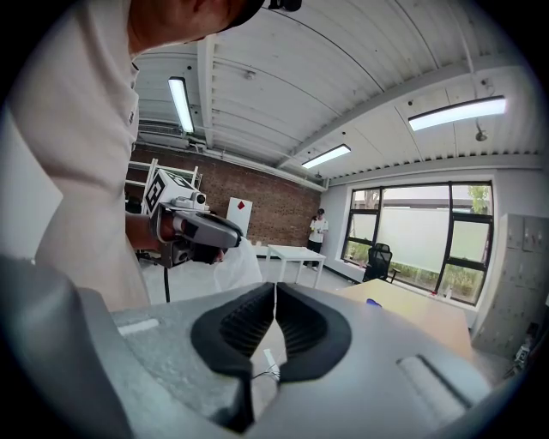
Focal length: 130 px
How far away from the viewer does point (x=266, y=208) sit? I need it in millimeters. Close to 4137 mm.
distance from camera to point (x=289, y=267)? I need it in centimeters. That's 365.3 cm.
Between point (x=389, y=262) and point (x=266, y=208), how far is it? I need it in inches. Roughly 142.2 in.
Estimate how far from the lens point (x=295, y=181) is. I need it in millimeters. 4253 mm from the camera.
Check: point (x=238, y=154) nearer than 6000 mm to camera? Yes.
